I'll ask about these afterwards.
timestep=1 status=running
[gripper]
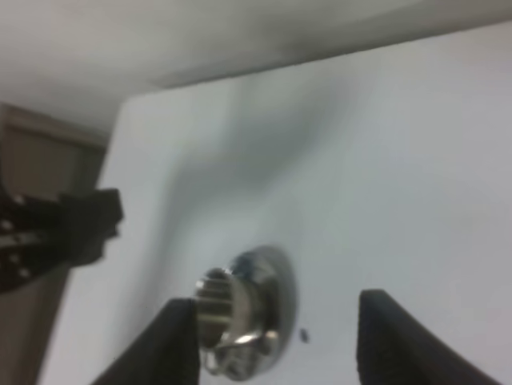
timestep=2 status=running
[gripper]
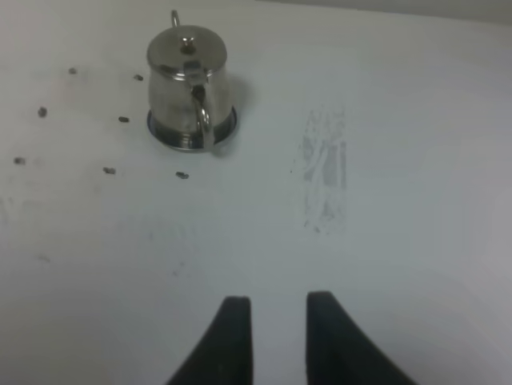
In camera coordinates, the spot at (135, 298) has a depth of 15.4 inches.
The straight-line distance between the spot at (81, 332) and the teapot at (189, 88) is 8.5 inches.
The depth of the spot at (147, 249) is 16.5 inches.
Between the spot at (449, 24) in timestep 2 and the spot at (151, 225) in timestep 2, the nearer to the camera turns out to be the spot at (151, 225) in timestep 2.
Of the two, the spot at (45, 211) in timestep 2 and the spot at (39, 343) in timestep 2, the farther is the spot at (45, 211) in timestep 2.
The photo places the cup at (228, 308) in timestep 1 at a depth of 13.6 inches.
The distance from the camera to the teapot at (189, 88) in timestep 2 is 16.8 inches.
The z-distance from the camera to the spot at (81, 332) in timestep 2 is 14.7 inches.
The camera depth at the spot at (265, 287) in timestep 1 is 14.3 inches.
